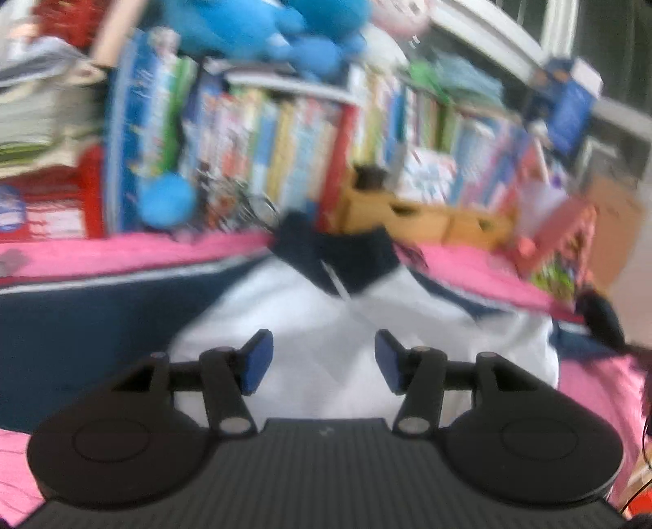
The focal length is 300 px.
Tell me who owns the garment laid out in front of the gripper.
I can't tell who owns the garment from a photo.
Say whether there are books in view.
Yes, there are.
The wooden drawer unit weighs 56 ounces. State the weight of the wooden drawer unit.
56 ounces.
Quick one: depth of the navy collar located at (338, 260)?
0.415 metres.
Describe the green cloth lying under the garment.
The cloth is pink, not green.
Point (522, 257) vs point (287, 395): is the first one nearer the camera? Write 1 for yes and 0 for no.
0
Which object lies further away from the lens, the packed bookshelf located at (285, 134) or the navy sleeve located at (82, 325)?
The packed bookshelf.
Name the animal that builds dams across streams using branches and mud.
Beavers build dams from branches and mud.
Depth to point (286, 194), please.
0.475 metres.
